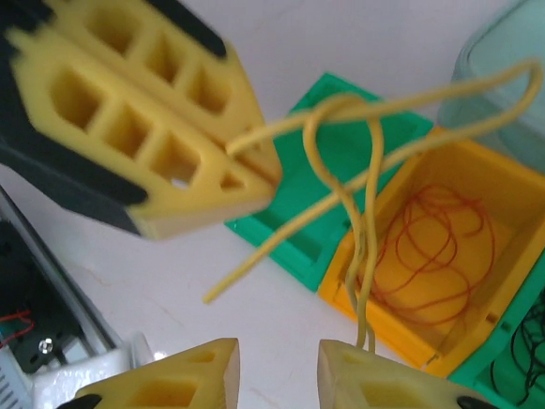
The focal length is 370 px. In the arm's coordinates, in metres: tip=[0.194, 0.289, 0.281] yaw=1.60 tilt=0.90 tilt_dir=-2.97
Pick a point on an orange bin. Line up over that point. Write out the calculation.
Orange bin: at (468, 218)
Going straight down, the gripper lands at: (326, 380)
Error right in the picture ≈ 0.145 m
Error up in the picture ≈ 0.147 m
Picture right, in the arm's axes = (cos(yaw), sin(yaw)) = (cos(1.60), sin(1.60)) = (-0.029, 1.000)
Picture up, in the arm's axes = (-sin(yaw), cos(yaw)) = (-1.000, -0.029)
Move = error right × picture right + error up × picture up = 0.145 × (-0.029, 1.000) + 0.147 × (-1.000, -0.029) = (-0.151, 0.141) m
Goal = tip + move = (0.194, 0.289) + (-0.151, 0.141) = (0.043, 0.430) m
Length of the move = √((-0.151)² + 0.141²) = 0.207 m
Lined up before moving (within 0.02 m)? 0.207 ≥ 0.02, so no
